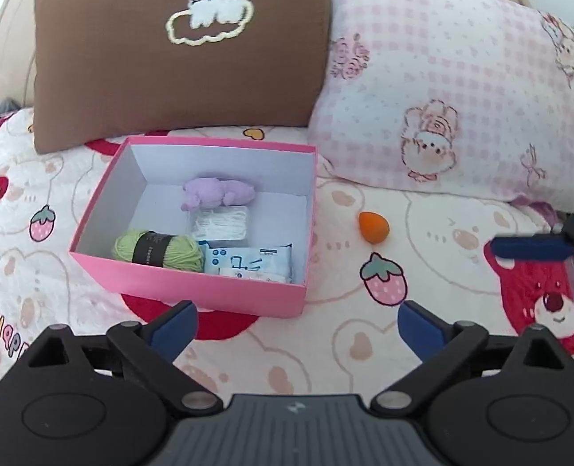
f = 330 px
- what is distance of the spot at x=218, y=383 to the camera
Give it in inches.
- About 14.1 in from the camera.
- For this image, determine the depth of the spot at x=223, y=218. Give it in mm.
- I'd estimate 468 mm.
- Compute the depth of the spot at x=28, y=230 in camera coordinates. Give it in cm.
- I'd say 47.2 cm.
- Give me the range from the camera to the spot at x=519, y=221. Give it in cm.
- 49.5 cm or so.
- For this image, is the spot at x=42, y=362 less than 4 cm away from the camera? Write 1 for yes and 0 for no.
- 0
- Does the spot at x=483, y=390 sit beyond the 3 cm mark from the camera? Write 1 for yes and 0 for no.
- 1
